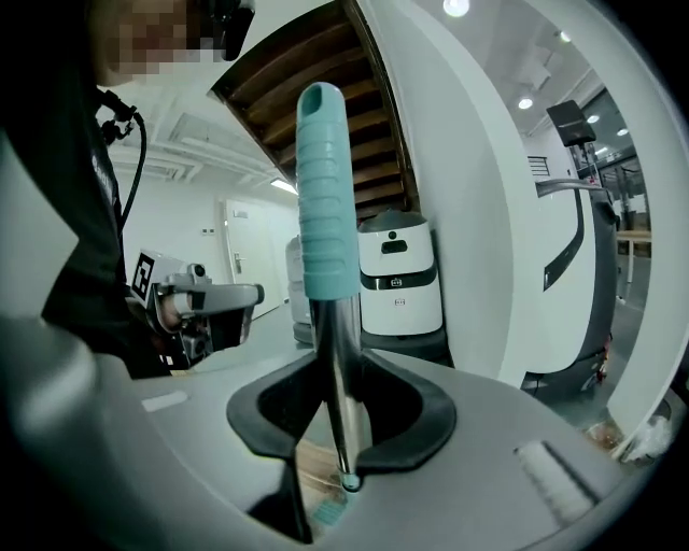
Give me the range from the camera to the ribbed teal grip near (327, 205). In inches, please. 2.9 in.
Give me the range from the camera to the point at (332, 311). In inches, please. 3.2 in.
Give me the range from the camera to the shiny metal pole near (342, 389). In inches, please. 3.2 in.
